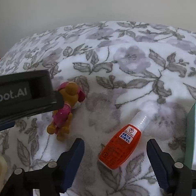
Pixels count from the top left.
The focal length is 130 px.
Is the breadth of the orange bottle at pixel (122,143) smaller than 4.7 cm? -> Yes.
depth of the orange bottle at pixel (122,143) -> It's 12.6 cm away.
